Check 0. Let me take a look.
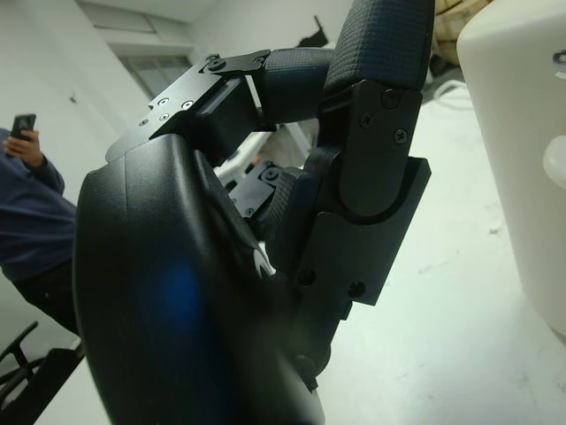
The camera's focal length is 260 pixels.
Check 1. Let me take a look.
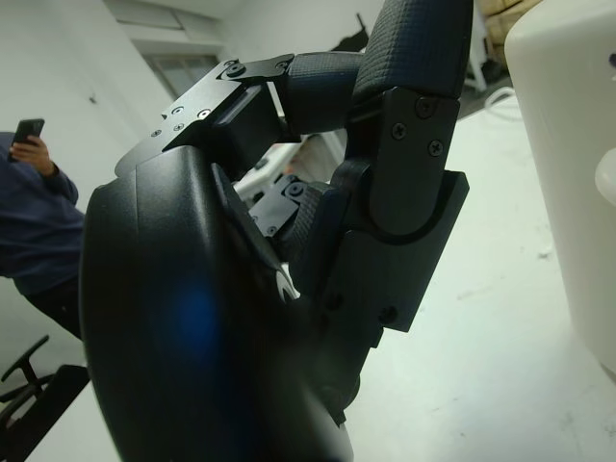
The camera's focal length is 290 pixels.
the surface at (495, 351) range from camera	185 millimetres
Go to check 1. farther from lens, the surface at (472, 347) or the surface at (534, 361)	The surface at (472, 347)
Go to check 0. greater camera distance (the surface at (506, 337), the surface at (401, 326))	The surface at (401, 326)
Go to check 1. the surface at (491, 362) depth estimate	181 millimetres
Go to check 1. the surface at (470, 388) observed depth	176 millimetres
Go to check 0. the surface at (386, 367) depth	186 millimetres
